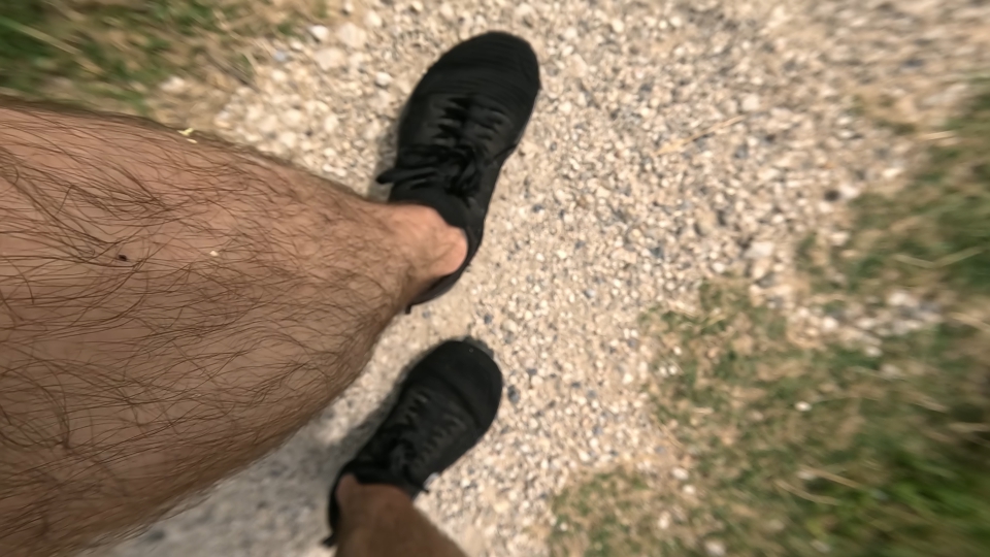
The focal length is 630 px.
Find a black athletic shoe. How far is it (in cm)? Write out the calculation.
Position in the image: (464, 134)
Endpoints: (410, 305), (499, 33)
Size in the image = √((499 - 410)² + (305 - 33)²) = 286 px
True size ≈ 28.0 cm
Distance from the camera = focal length · true size / size in the image = 630 · 28.0 / 286 = 61.7 cm
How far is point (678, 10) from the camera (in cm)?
58.5
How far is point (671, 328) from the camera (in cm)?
60.5
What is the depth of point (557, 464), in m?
0.62
